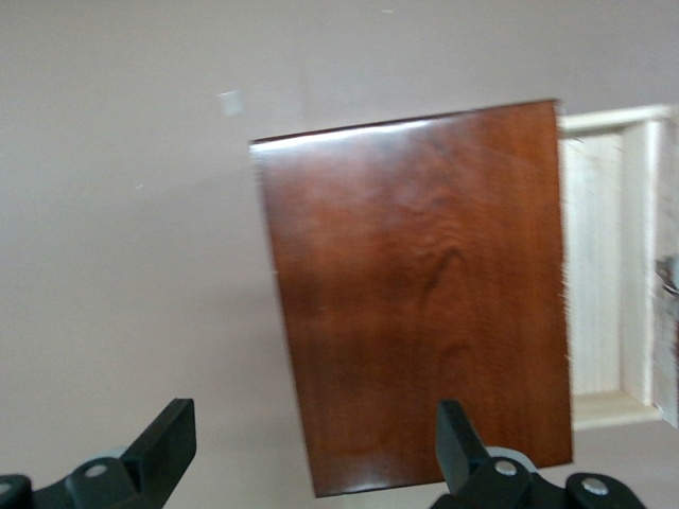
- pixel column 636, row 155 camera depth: 16.2 in.
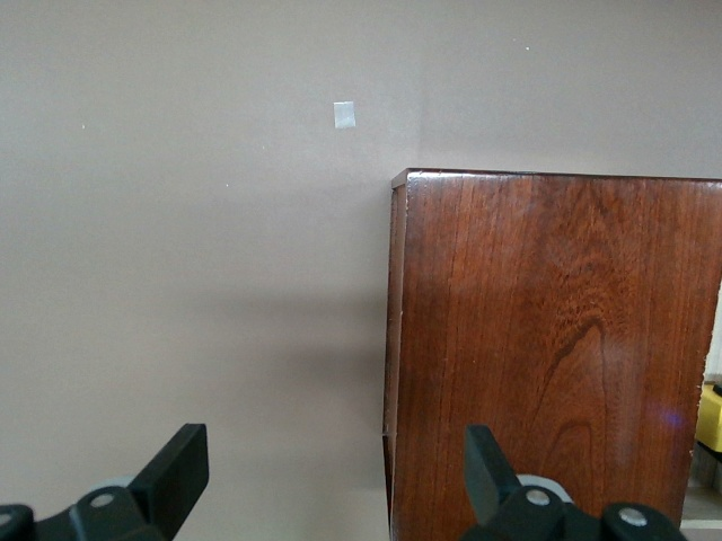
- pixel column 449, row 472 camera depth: 14.7 in.
